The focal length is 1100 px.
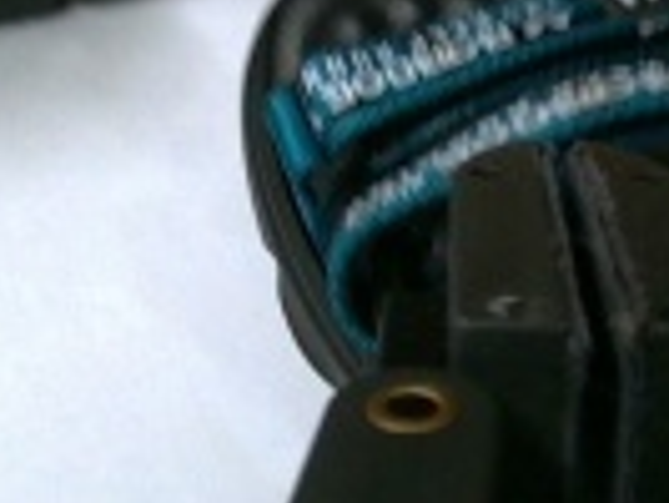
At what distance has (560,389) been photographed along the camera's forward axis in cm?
7.4

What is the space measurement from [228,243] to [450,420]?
151mm

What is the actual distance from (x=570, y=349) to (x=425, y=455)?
0.01m

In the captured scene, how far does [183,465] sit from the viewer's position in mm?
197

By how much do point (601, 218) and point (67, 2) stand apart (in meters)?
0.19

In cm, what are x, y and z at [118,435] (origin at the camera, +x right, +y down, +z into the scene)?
(-3.7, 3.2, 20.1)

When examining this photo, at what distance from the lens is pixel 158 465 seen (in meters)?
0.20

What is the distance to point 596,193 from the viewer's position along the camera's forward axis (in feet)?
0.29

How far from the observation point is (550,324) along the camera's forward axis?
0.07m

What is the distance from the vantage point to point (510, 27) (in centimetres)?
13.6

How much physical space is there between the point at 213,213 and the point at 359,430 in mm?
156

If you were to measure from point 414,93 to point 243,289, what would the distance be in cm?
9.0

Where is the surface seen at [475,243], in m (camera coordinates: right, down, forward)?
(0.011, -0.001, 0.084)

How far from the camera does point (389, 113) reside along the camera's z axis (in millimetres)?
128

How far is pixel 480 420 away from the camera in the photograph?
6.8 cm

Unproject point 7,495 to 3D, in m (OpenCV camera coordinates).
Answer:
(-0.055, 0.041, 0.199)

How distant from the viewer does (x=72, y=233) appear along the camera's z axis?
22.3 centimetres
